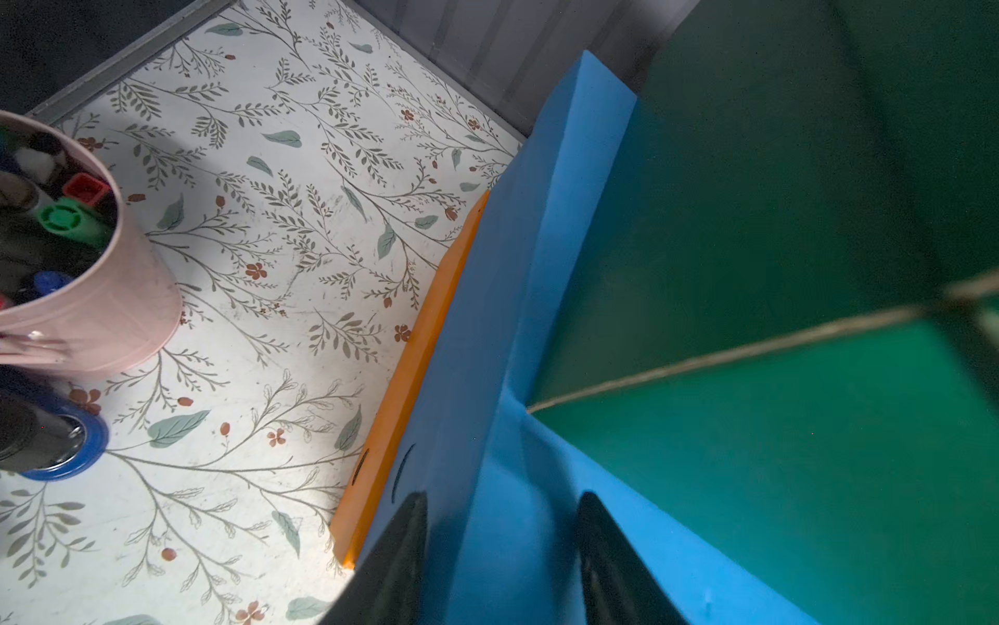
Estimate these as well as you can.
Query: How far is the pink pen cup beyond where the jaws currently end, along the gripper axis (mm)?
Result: About 92 millimetres.
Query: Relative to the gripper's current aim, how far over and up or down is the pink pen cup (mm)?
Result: Left 208 millimetres and up 0 millimetres.
